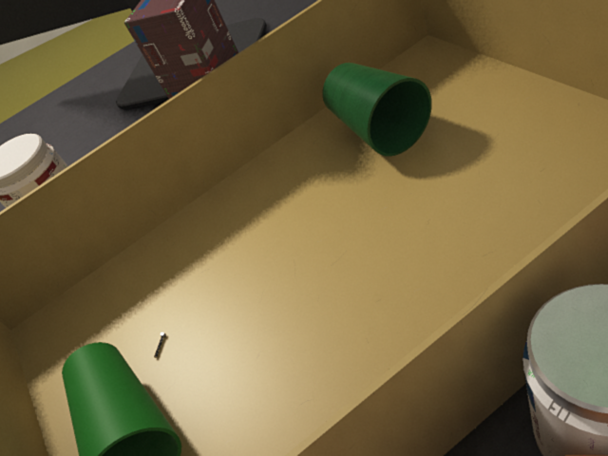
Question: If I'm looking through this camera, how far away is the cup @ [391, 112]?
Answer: 25.3 inches.

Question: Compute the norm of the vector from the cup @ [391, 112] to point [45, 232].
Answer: 14.9 inches.

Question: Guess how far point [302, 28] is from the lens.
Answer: 25.6 inches.

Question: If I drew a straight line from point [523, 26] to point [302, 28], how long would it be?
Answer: 8.8 inches.

